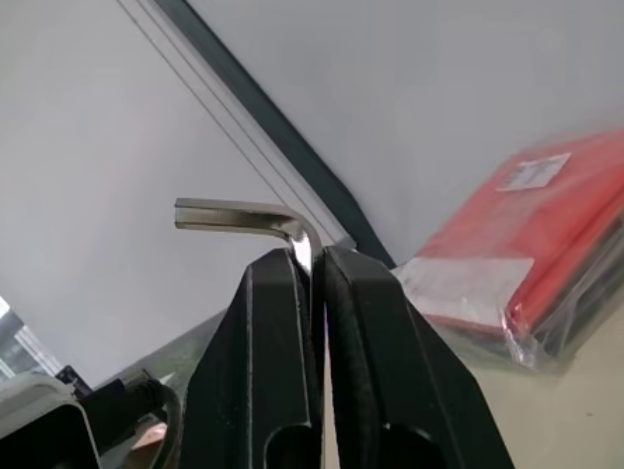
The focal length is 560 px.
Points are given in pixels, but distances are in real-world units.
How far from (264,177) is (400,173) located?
11.57 inches

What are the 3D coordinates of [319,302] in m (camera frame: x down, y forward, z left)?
(0.011, 0.088, -0.001)

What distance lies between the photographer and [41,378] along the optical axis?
154mm

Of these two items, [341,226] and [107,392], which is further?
[341,226]

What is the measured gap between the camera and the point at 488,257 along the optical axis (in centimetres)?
41.2

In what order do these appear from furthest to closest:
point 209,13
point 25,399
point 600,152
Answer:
point 209,13 → point 600,152 → point 25,399

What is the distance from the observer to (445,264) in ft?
1.476

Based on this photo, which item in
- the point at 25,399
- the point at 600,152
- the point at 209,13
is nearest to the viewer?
the point at 25,399

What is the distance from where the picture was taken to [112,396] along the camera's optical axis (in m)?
0.181

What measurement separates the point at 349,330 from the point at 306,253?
0.071 feet

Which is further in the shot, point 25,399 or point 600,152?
point 600,152

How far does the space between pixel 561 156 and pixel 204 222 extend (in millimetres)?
430

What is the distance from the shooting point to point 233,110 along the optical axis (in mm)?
1078

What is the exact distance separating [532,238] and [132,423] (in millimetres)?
306

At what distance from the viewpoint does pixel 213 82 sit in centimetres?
106.9

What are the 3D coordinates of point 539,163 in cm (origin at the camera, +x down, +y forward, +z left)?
(-5.9, 48.3, -18.7)

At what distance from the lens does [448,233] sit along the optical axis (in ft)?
1.610

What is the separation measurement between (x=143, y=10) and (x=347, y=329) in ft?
3.727

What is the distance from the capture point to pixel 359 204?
1056 mm

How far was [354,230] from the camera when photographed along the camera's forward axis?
1108mm

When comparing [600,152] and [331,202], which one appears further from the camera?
[331,202]

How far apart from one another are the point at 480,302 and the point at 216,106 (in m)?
0.824

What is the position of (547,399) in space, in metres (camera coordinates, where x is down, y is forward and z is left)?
(0.105, 0.367, -0.149)
